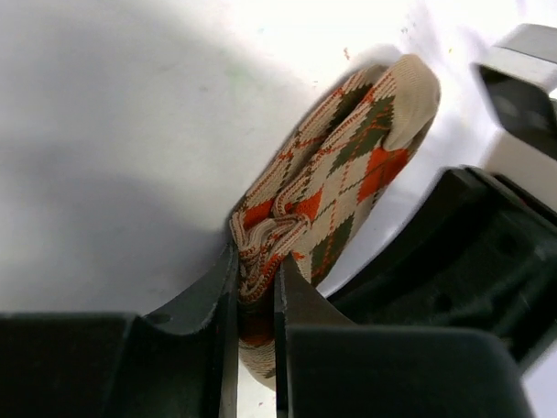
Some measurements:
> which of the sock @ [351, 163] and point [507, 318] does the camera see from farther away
the sock @ [351, 163]
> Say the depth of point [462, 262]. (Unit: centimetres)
approximately 14.2 cm
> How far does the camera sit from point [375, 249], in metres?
approximately 0.250 m
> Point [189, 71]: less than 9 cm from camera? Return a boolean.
false
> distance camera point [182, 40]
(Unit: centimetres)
approximately 11.1 cm
